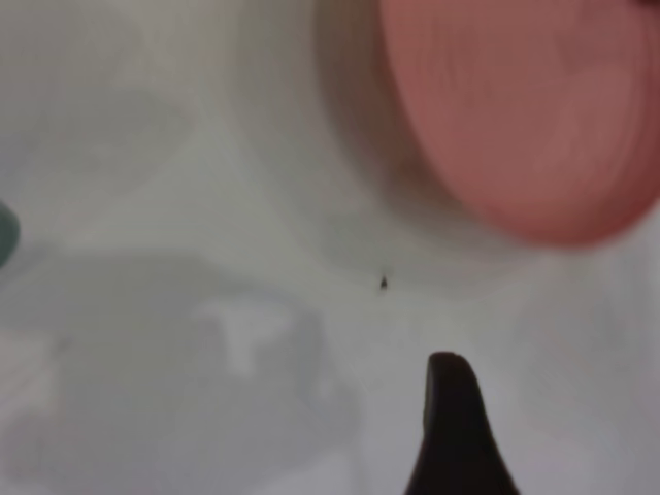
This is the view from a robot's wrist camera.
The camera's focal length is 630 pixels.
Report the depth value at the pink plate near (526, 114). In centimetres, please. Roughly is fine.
32

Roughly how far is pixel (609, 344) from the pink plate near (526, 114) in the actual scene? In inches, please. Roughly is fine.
5

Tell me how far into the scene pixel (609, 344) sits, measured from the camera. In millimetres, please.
349

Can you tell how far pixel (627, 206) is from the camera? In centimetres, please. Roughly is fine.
33

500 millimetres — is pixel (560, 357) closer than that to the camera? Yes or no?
yes

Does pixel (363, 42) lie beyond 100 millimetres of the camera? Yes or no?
yes

